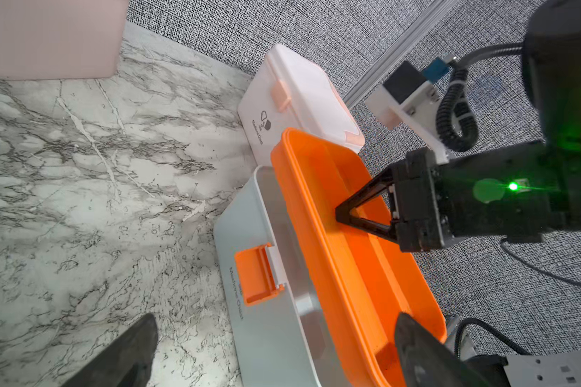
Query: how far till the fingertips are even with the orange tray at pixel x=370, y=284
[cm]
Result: 11.6 cm
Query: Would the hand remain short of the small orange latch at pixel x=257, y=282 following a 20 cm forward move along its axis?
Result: no
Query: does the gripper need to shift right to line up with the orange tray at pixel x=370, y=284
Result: yes
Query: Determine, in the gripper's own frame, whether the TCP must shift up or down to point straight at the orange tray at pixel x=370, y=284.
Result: down
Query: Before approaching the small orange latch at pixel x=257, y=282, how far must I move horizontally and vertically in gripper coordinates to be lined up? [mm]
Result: 12 mm left, 76 mm down
